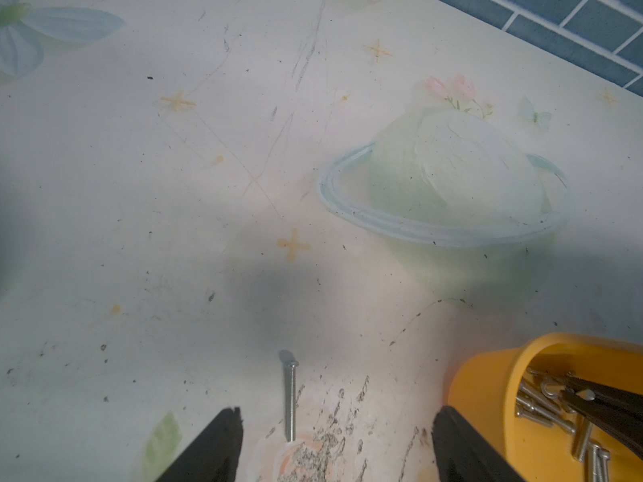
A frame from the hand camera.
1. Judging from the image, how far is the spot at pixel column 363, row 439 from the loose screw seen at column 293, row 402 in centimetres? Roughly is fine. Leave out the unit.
5
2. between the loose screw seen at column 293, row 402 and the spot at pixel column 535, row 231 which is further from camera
spot at pixel column 535, row 231
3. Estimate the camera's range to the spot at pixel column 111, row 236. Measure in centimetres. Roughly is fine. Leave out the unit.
18
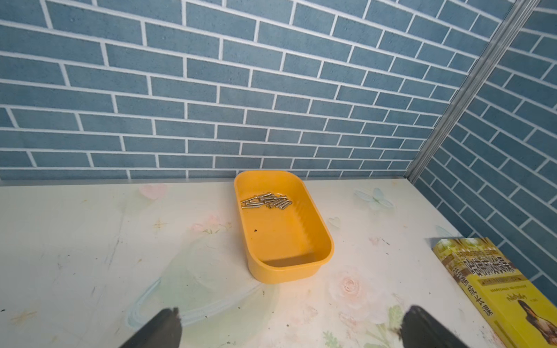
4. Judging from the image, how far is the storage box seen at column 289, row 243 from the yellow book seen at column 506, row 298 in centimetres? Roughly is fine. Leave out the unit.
47
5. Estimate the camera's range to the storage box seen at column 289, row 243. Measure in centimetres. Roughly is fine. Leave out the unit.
49
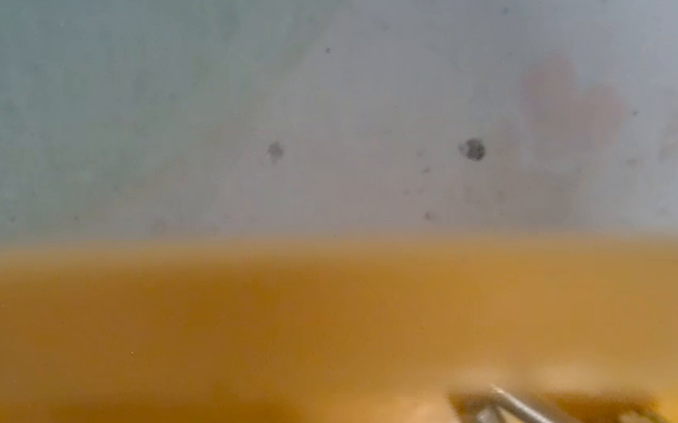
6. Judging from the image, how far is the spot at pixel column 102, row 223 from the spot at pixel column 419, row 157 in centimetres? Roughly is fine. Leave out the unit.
5
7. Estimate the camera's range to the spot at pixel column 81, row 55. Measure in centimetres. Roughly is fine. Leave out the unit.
7
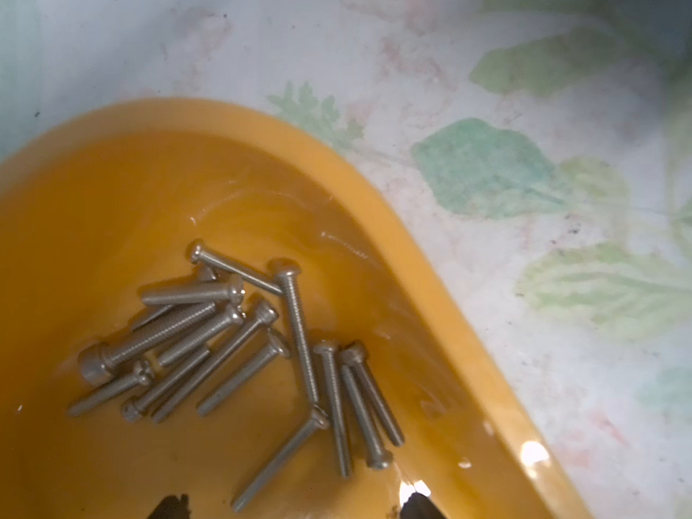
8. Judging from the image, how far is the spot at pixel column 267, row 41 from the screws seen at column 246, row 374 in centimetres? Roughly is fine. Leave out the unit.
11
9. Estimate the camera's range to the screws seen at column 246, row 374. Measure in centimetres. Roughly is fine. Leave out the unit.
11
